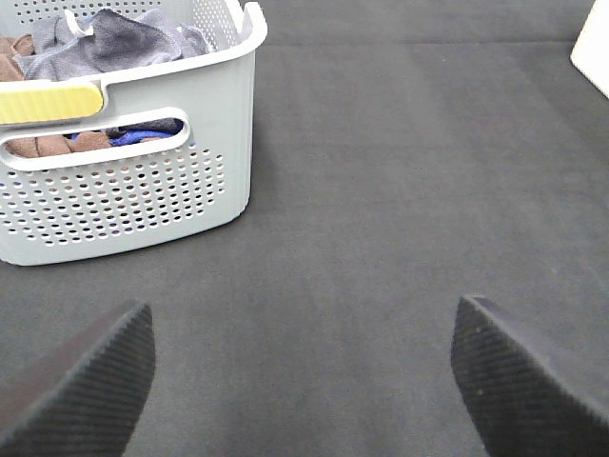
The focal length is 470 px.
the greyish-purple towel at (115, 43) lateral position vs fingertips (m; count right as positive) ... -0.179
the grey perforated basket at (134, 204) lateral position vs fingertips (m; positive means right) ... -0.133
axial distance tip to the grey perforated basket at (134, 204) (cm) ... 25.9
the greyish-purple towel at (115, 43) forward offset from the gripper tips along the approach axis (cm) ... 39.6
